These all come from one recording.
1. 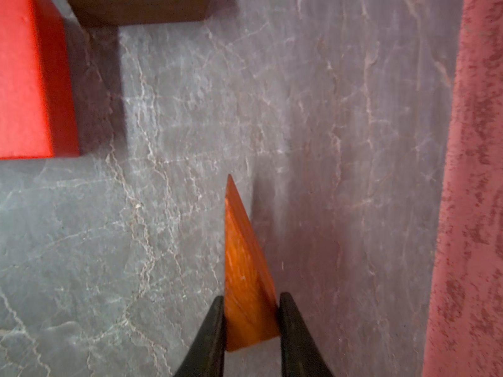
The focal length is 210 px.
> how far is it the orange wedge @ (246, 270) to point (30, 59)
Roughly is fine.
103mm
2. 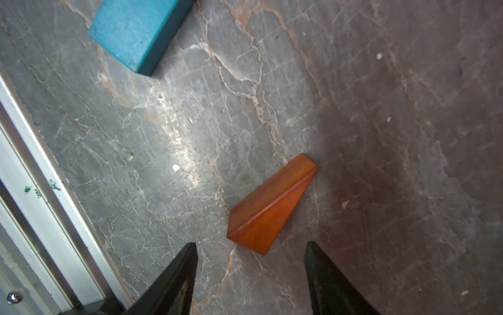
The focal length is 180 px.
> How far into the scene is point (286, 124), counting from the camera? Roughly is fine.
118mm
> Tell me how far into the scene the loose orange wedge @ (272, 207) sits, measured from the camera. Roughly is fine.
98mm
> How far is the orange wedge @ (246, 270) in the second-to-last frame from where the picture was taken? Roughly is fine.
84mm
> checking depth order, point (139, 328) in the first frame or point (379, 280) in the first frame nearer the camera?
point (139, 328) in the first frame
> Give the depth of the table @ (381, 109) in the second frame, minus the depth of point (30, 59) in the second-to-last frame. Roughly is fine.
49mm
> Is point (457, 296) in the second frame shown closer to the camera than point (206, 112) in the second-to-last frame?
no
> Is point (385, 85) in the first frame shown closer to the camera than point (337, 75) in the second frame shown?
no
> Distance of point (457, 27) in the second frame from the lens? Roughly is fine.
107mm
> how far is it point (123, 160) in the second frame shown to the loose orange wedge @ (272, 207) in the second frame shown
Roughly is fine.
105mm
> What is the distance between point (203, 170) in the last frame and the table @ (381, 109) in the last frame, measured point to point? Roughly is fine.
126mm
